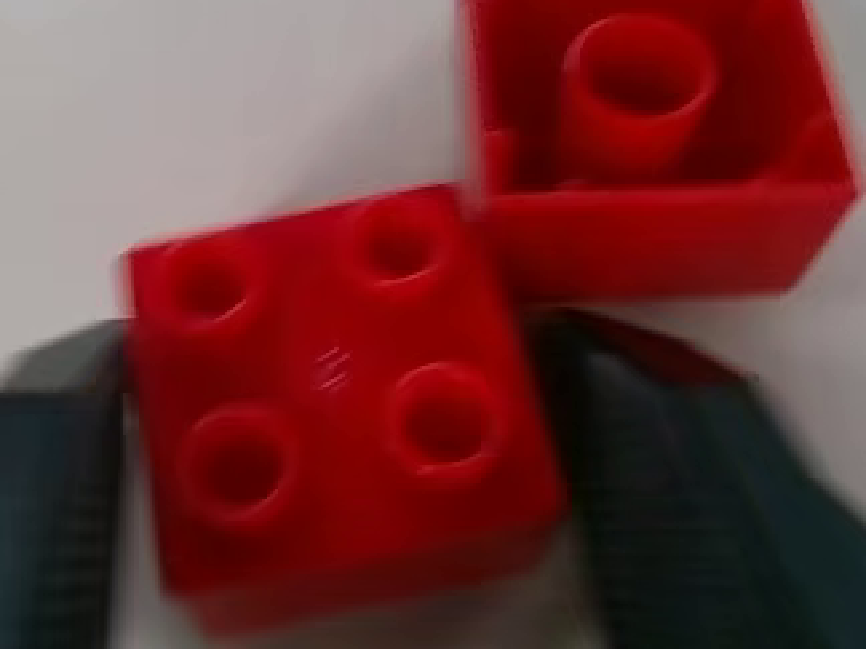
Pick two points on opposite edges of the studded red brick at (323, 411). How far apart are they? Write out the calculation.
True size ≈ 3.4 cm
Edges: (143, 451), (532, 367)
Size in pixels = √((532 − 143)² + (451 − 367)²) = 398 px
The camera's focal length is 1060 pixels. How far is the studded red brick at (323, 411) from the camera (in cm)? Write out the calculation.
Depth = focal length × true size ÷ size in pixels = 1060 × 3.4 ÷ 398 = 9.1 cm
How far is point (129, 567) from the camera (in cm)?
9.6
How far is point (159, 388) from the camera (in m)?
0.09
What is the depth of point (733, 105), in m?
0.10
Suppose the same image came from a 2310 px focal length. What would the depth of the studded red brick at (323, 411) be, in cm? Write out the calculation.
Depth = focal length × true size ÷ size in pixels = 2310 × 3.4 ÷ 398 = 19.7 cm
